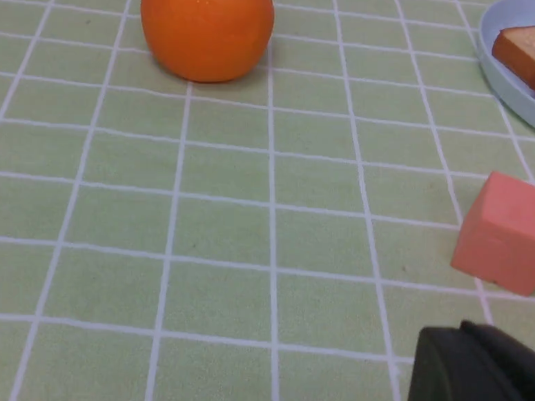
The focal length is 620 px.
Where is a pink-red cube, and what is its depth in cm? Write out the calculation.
Location: (512, 232)
Edge pixels: (494, 282), (533, 185)
Apparent size = √((533 - 494)² + (282 - 185)²) = 105 px
Actual size ≈ 4.6 cm
Depth = focal length × actual size / apparent size = 620 × 4.6 / 105 = 27.2 cm
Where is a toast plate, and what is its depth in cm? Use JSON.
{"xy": [512, 92], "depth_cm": 36.7}
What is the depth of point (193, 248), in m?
0.274
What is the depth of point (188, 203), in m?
0.293
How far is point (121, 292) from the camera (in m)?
0.253
